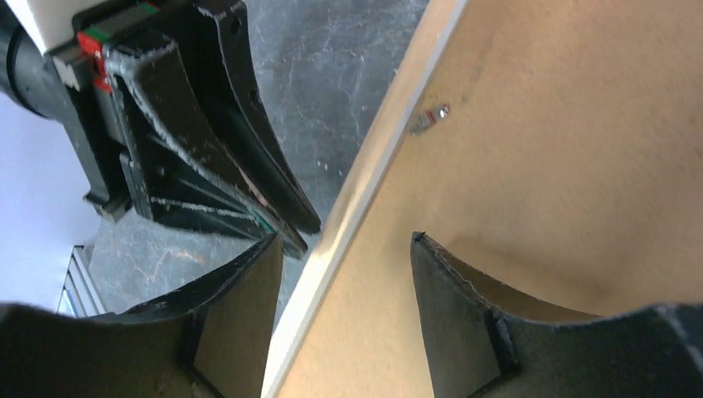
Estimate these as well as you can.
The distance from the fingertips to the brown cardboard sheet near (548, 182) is 85 millimetres.
